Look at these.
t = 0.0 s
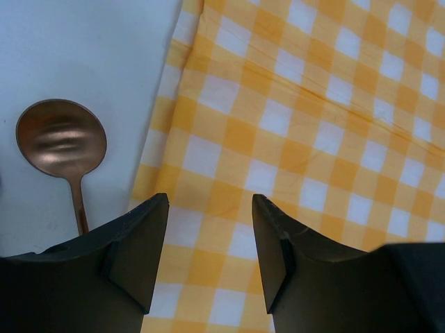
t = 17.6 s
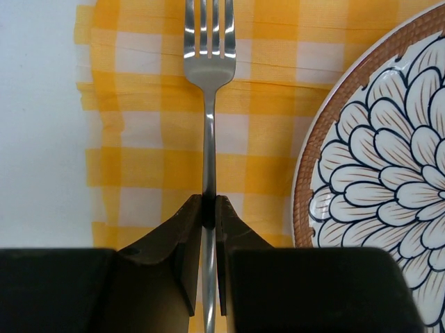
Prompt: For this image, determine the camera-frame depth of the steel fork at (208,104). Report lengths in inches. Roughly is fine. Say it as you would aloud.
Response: Six inches.

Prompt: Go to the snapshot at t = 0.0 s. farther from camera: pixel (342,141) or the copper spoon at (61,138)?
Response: Pixel (342,141).

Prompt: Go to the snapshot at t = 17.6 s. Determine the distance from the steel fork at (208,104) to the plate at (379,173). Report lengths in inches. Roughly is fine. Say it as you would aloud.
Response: Four inches.

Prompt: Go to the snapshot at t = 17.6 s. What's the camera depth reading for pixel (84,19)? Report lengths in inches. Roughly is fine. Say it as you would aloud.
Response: Six inches.

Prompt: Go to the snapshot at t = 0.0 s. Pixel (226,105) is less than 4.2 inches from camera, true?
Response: No.

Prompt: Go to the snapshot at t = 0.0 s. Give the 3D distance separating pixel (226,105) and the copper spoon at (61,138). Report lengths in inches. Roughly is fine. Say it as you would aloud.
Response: Five inches.

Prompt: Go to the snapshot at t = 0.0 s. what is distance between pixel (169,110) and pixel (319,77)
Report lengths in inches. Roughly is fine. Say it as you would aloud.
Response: Five inches.

